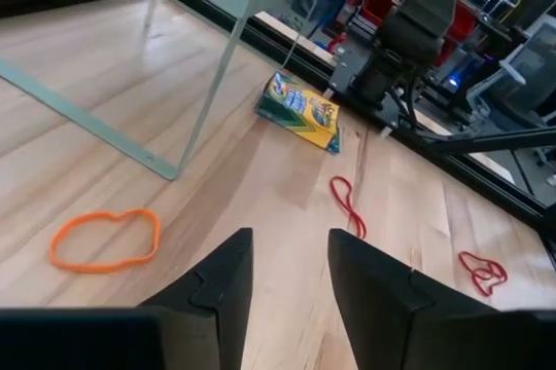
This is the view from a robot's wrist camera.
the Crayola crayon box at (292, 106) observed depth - 400 mm
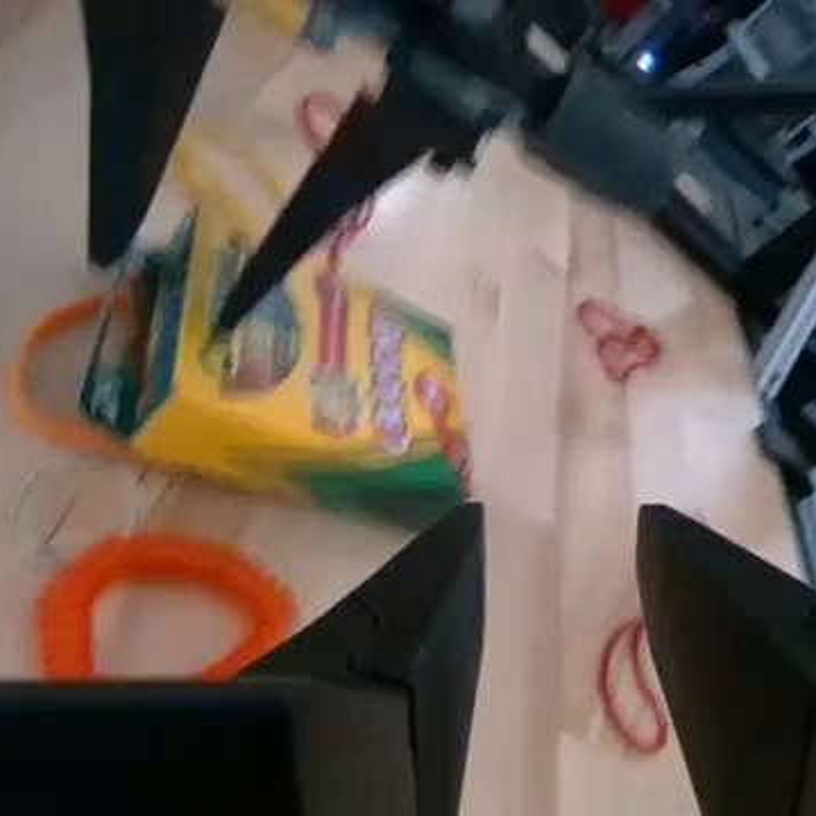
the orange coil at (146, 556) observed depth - 174 mm
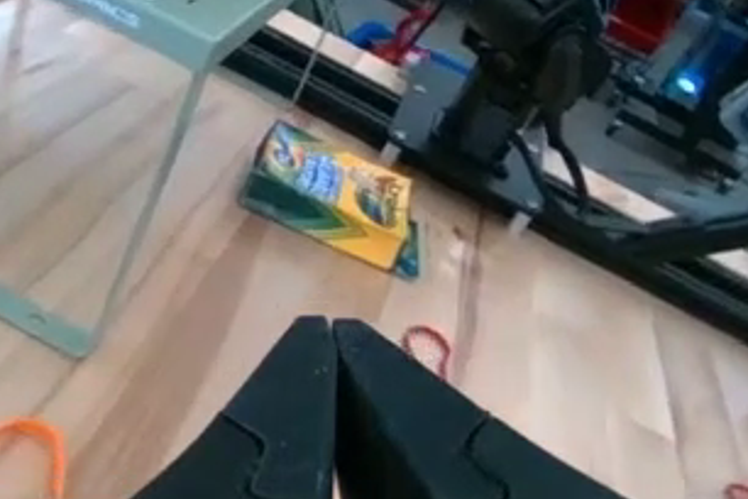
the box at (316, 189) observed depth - 467 mm
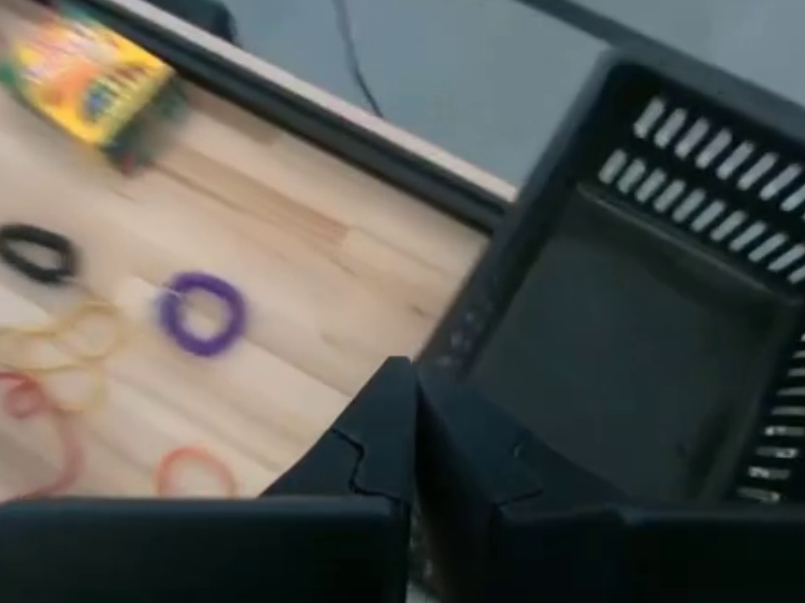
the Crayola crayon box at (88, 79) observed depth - 380 mm
